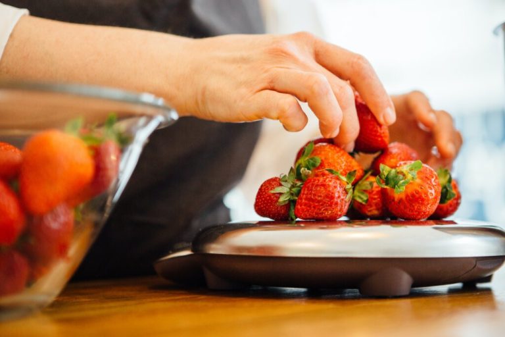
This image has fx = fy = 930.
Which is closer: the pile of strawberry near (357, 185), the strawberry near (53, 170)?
strawberry

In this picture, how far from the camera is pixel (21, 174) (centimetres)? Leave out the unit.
52.3

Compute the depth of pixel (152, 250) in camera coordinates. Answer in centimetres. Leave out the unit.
95.9

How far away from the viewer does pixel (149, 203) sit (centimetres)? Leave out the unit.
95.4

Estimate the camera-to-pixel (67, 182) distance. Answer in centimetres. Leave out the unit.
52.2

